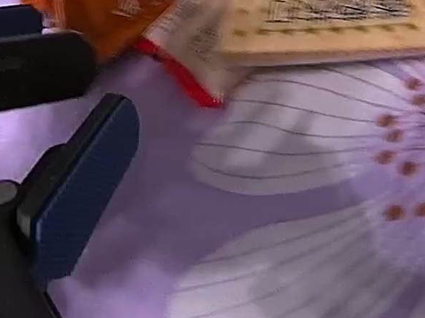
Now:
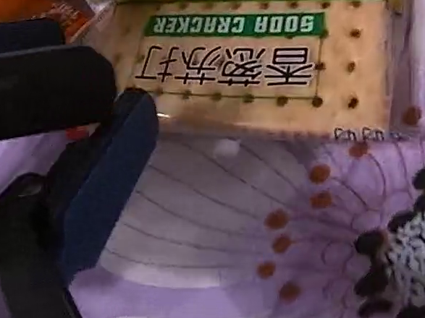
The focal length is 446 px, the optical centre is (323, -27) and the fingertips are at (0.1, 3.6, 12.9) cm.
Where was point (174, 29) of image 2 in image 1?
out of view
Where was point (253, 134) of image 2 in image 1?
[371, 52]
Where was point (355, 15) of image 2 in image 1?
out of view
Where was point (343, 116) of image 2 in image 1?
out of view
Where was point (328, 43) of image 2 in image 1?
out of view
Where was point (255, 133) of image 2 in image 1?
[373, 51]
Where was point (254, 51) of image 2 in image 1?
out of view
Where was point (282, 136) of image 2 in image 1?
[393, 51]
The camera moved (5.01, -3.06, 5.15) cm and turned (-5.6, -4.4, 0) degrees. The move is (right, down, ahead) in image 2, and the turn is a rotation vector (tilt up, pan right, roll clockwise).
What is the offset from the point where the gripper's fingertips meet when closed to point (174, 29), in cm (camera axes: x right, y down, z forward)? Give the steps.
Match in image 1: out of view, so can't triangulate
Depth by eye ~ 14.0 cm
Right of the camera ~ -4.9 cm
Down from the camera ~ 1.8 cm
From the fingertips = (right, down, depth) - fingertips = (-4.9, 1.8, 14.0) - (0.1, 3.6, 12.9) = (-5.0, -1.8, 1.1) cm
Between the fingers? no
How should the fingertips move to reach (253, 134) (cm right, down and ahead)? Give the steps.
Match in image 1: (371, 52)
Lens distortion: large, but it mostly cancels out here
Corrected for the turn = (371, 52) rotated by (5.6, 4.4, 0) degrees = (405, 8)
Disparity in x = 405 - 253 = 152 px
Pixels from centre = 405 - 323 = 82 px
Depth = (focal length * move right - pixels from centre * move ahead) / disparity = (446 * 5.01 - 82 * 5.15) / 152 = (2234.46 - 422.3) / 152 = 1812.16 / 152 = 11.9 cm
Right of the camera ~ -2.0 cm
Down from the camera ~ 4.6 cm
From the fingertips = (right, down, depth) - fingertips = (-2.0, 4.6, 11.9) - (0.1, 3.6, 12.9) = (-2.1, 1.0, -1.0) cm
Between the fingers? maybe
